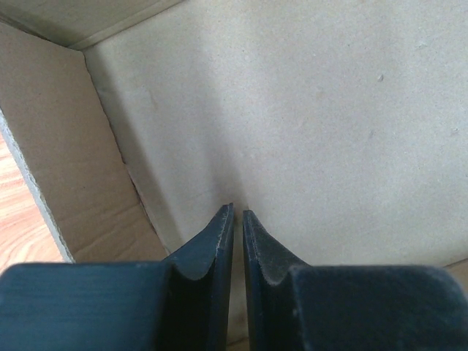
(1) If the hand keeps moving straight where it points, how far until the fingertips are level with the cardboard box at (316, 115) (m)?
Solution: about 0.034 meters
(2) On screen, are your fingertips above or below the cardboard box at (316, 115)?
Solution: below
